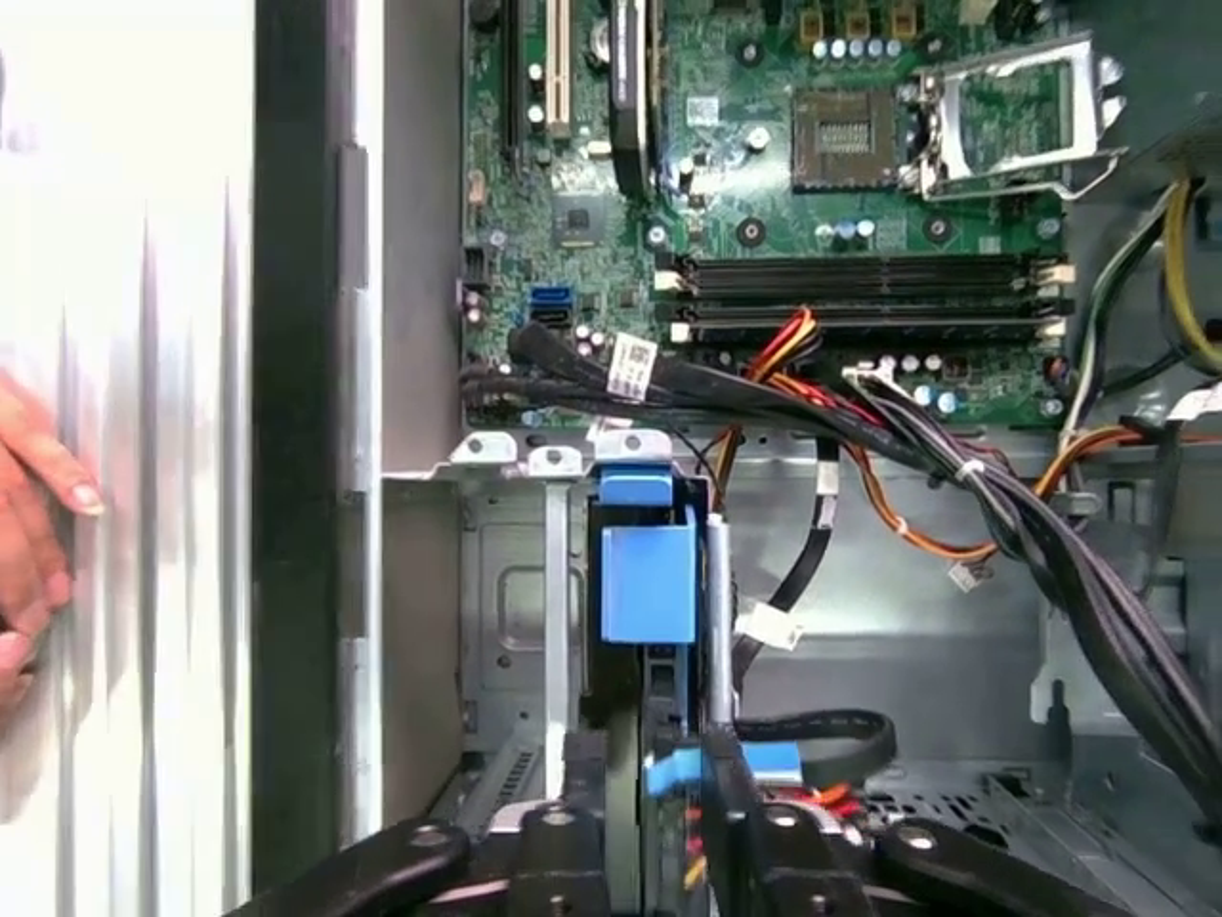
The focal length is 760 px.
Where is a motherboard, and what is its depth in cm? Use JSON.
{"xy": [694, 170], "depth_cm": 31.0}
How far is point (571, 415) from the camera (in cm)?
31.3
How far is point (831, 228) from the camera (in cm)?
30.6
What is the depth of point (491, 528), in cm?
32.7
